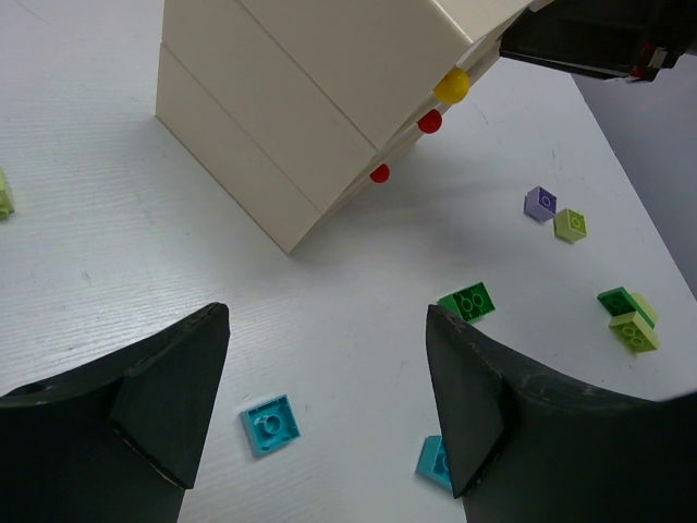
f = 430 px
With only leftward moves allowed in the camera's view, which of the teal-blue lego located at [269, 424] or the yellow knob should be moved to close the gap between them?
The yellow knob.
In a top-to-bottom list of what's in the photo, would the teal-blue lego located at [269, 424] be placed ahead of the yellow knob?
No.
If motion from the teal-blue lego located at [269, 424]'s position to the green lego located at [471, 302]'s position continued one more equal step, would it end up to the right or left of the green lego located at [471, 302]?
Right.
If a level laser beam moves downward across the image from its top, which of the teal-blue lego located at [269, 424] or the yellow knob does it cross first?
The yellow knob.
